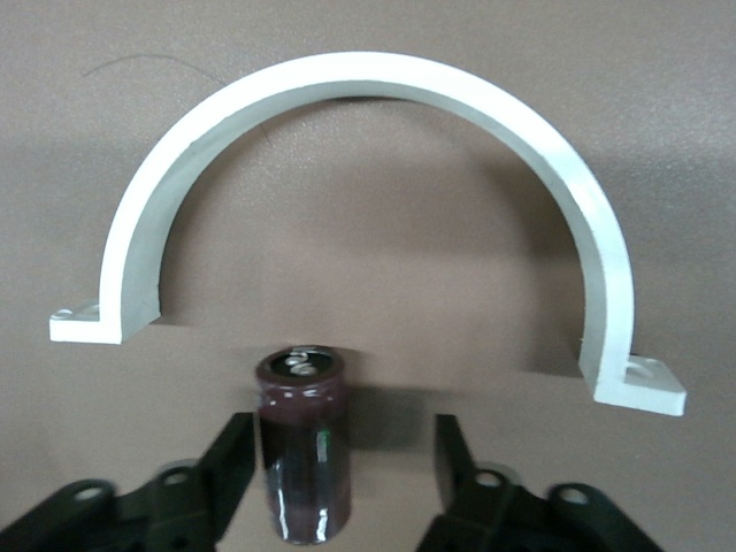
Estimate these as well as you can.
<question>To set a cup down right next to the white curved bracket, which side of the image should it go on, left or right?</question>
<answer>right</answer>
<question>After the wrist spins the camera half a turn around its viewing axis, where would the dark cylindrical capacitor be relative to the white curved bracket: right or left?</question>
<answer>right</answer>
